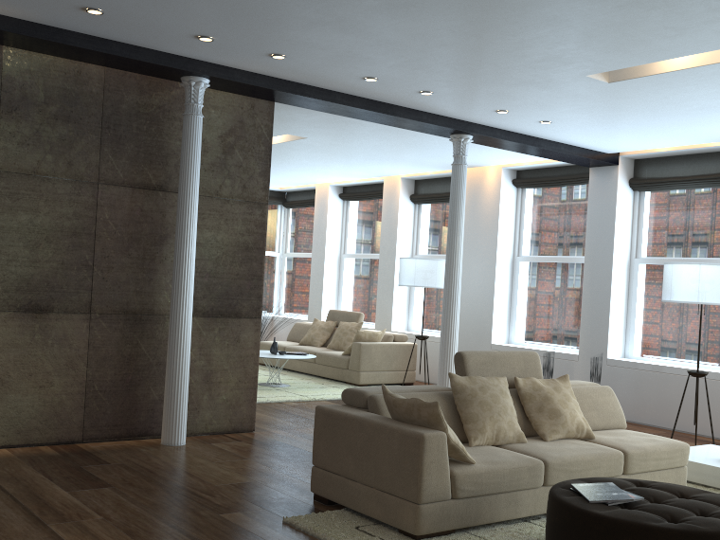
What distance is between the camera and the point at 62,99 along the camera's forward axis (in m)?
6.23

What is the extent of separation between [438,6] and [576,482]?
2.80m

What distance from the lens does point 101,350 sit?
646 cm

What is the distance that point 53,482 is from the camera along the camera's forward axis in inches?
203

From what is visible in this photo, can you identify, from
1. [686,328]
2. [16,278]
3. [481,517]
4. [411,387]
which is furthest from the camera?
[686,328]

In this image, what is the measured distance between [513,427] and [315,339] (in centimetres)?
713

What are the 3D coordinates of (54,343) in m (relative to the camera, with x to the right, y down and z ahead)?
(-2.29, 0.55, 6.23)

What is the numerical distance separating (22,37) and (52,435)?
2.88m

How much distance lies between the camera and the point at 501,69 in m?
6.26

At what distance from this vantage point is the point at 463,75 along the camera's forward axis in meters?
6.48

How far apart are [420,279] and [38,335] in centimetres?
539

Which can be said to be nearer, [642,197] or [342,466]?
[342,466]

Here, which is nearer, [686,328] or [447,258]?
[447,258]

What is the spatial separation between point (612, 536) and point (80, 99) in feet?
15.8

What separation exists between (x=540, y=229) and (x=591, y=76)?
482 centimetres

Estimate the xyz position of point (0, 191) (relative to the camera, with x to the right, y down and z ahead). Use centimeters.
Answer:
(-258, -56, 597)

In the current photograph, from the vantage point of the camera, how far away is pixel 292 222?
15728mm

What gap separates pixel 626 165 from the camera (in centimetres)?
982

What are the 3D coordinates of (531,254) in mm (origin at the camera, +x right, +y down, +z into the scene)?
(2262, -204, 11138)

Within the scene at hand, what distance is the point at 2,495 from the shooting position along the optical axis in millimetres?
4814

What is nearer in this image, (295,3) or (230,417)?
(295,3)

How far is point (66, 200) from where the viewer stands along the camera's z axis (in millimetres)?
6270

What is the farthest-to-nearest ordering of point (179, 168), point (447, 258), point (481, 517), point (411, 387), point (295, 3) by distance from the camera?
1. point (447, 258)
2. point (179, 168)
3. point (411, 387)
4. point (295, 3)
5. point (481, 517)
